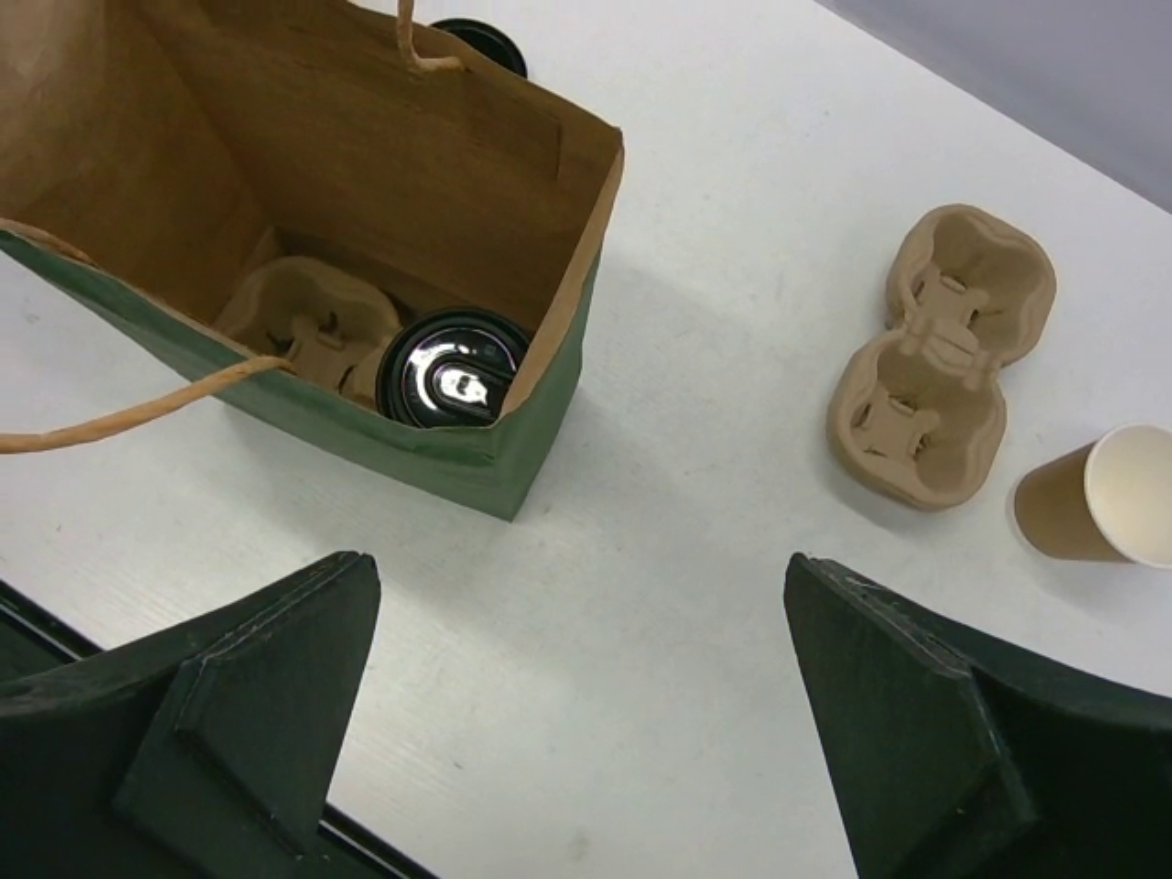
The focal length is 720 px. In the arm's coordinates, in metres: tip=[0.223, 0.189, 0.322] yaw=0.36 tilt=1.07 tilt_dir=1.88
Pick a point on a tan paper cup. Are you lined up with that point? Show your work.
Tan paper cup: at (1096, 504)
Spot straight below the gripper: (523, 563)
Offset right in the picture ~ 0.334 m
Offset up in the picture ~ 0.035 m
Picture right, in the arm's axes = (cos(yaw), sin(yaw)) = (cos(0.36), sin(0.36)) = (0.936, 0.352)
Picture up, in the arm's axes = (-sin(yaw), cos(yaw)) = (-0.352, 0.936)
Move = offset right * picture right + offset up * picture up = 0.334 * (0.936, 0.352) + 0.035 * (-0.352, 0.936) = (0.300, 0.150) m
New position = tip + move = (0.223, 0.189) + (0.300, 0.150) = (0.523, 0.339) m
Distance to move = sqrt(0.300**2 + 0.150**2) = 0.335 m
Lined up (within 0.02 m)? 0.335 >= 0.02, so no
